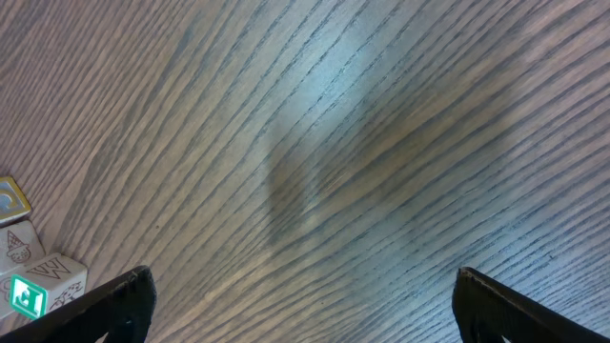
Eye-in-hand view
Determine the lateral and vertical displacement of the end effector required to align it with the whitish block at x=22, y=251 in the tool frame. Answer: It's 208 millimetres left and 78 millimetres down in the gripper's frame.
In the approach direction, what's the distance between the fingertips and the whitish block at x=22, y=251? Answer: About 108 millimetres along the axis.
